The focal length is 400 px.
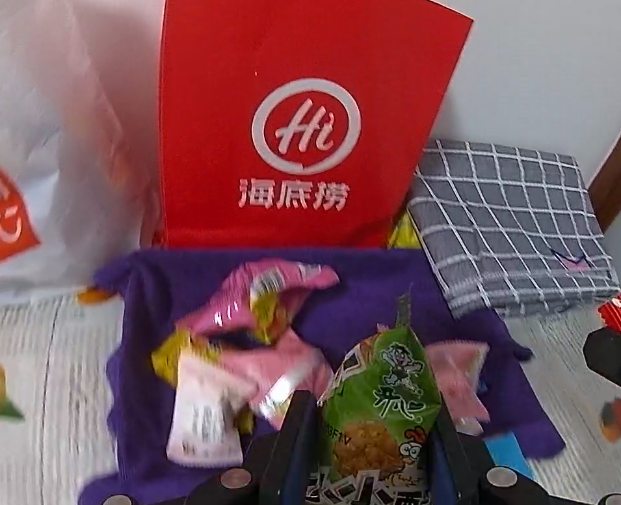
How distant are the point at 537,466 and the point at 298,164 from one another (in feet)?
1.099

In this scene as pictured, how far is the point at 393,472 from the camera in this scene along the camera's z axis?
0.091 metres

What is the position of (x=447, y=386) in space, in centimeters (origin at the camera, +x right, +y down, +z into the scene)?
(10.5, 10.3, 28.3)

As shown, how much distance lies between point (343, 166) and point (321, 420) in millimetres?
258

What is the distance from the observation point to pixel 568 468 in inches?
10.74

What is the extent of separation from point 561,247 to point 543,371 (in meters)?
0.192

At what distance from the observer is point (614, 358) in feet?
0.367

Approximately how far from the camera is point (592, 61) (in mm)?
416

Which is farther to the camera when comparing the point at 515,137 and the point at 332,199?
the point at 515,137

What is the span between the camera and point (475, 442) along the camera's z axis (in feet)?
0.274

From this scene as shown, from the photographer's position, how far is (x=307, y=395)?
11.1cm

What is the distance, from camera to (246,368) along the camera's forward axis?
0.840 feet

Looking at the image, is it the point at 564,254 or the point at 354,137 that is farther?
the point at 564,254

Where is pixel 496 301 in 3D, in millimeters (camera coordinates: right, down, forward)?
(177, 45, 352)

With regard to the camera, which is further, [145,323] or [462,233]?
[462,233]

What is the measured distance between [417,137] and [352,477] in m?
0.297

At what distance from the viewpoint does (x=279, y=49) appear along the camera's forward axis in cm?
25.2

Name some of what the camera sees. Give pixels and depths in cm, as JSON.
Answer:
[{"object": "green snack packet", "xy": [382, 421], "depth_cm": 9.7}]
